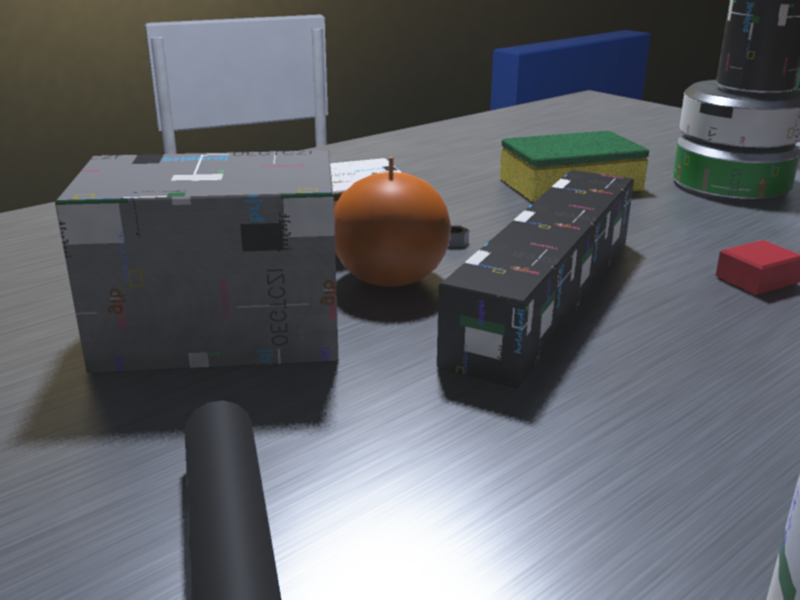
In three-dimensional space, how far apart are the can at (x=735, y=172) and the box at (x=202, y=260)?
40 cm.
How far from the camera would you say the nut at (x=458, y=236) is?
51 cm.
Depth order question: does the sponge at (x=567, y=153) come after the box at (x=202, y=260) going away from the camera? Answer yes or no.
Yes.
Let me check the distance from the nut at (x=458, y=236) to the sponge at (x=567, y=153).
13 cm.
Which is the more faraway one, the point at (x=194, y=147) or the point at (x=732, y=149)?
The point at (x=194, y=147).
Distance of the can at (x=735, y=172) from the lens?
58 cm.
Depth of the point at (x=207, y=186) from the viewer?
35 cm.
